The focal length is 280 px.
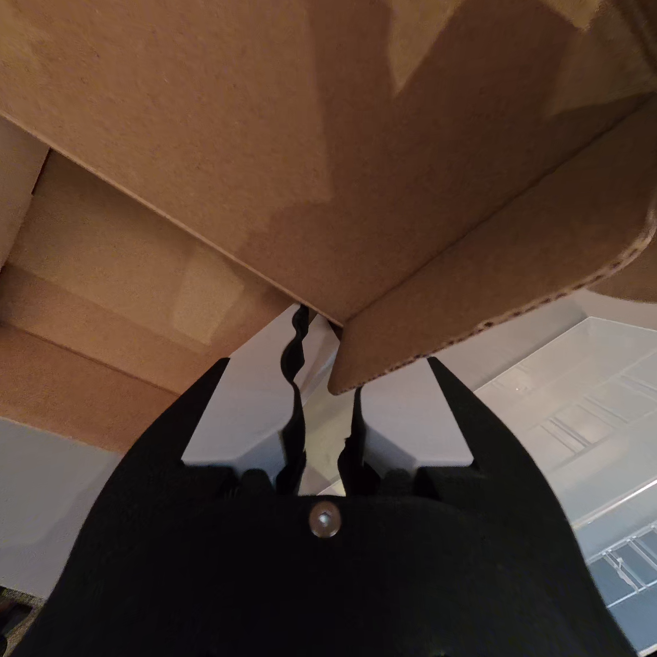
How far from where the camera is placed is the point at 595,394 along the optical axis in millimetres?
160

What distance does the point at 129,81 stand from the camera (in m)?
0.067

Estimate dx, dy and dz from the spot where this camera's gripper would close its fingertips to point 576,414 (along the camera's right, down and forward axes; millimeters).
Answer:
(141, 64, 5)

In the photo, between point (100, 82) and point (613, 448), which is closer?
point (100, 82)

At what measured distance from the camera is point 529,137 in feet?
0.209

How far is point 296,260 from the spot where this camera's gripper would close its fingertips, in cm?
5.5

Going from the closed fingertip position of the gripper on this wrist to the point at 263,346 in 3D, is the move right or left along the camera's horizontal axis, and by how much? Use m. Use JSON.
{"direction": "left", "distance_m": 0.024}

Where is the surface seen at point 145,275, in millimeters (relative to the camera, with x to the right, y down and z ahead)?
(-98, -28, 148)

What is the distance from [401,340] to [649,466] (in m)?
0.142

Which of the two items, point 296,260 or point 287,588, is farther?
point 296,260

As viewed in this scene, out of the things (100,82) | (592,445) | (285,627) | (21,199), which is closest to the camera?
(285,627)

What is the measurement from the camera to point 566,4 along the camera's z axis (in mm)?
50

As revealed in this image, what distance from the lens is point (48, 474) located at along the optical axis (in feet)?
0.619

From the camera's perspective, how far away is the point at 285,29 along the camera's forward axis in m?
0.058

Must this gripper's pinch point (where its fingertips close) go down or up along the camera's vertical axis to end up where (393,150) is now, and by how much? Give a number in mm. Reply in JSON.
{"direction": "up", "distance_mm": 31}

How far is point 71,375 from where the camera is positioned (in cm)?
14.6

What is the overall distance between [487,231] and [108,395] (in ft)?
0.628

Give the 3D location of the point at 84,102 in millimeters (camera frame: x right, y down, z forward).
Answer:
(-63, -58, 71)

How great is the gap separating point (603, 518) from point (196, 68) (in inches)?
16.09

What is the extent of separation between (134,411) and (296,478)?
0.430ft

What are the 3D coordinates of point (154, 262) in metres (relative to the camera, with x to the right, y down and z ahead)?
(-0.092, -0.035, 0.146)

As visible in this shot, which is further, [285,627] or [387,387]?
[387,387]

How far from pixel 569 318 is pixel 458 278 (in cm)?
19.6

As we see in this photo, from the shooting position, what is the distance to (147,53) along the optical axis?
63 mm

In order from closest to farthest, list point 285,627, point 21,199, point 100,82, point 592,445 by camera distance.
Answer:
point 285,627, point 100,82, point 21,199, point 592,445

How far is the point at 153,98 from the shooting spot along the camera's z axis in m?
0.069

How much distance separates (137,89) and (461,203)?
3.47 inches
